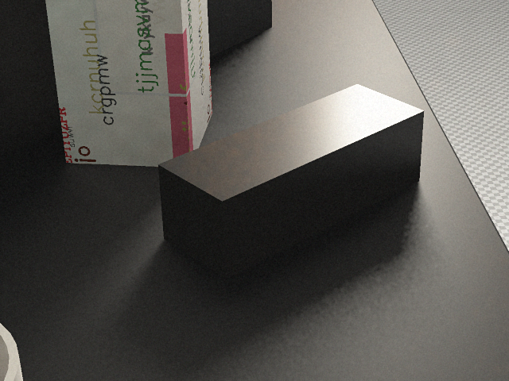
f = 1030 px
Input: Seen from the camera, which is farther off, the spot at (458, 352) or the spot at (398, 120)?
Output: spot at (398, 120)
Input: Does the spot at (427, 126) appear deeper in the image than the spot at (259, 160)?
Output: yep
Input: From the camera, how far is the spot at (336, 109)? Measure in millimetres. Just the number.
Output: 554
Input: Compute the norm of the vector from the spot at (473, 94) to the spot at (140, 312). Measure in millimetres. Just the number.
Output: 2082
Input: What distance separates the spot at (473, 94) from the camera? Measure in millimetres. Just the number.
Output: 2452
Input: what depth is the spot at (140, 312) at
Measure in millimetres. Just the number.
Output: 471
